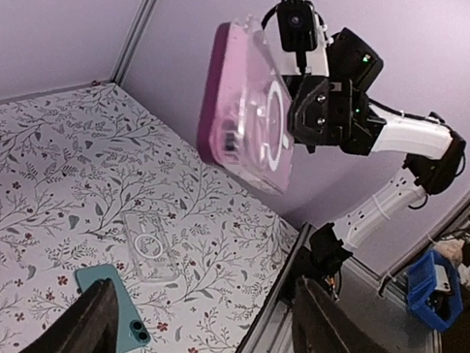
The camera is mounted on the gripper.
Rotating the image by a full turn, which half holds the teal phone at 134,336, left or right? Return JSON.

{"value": "left"}

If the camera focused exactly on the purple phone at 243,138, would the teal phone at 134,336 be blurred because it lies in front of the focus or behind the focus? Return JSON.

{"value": "behind the focus"}

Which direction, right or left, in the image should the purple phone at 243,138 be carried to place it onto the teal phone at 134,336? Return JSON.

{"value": "left"}

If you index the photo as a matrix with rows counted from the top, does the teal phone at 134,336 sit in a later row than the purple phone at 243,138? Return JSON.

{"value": "yes"}

